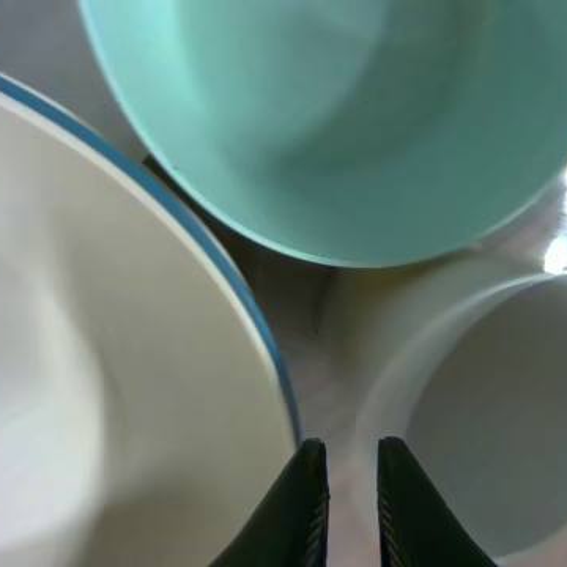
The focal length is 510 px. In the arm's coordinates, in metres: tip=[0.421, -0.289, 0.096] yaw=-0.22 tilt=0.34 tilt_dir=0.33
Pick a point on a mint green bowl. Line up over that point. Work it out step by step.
Mint green bowl: pixel (364, 125)
Where the gripper would land: (276, 304)
Offset right in the image ≈ 0.024 m
Offset up in the image ≈ 0.062 m
Image right, in the arm's axes = (cos(yaw), sin(yaw)) = (cos(-0.22), sin(-0.22)) = (0.976, -0.218)
Image up, in the arm's axes = (-sin(yaw), cos(yaw)) = (0.218, 0.976)
Move = offset right × image right + offset up × image up = 0.024 × (0.976, -0.218) + 0.062 × (0.218, 0.976) = (0.037, 0.055) m
Goal = tip + move = (0.421, -0.289) + (0.037, 0.055) = (0.458, -0.234) m
Length of the move = √(0.037² + 0.055²) = 0.066 m
Already lined up (within 0.02 m)? 0.066 ≥ 0.02, so no
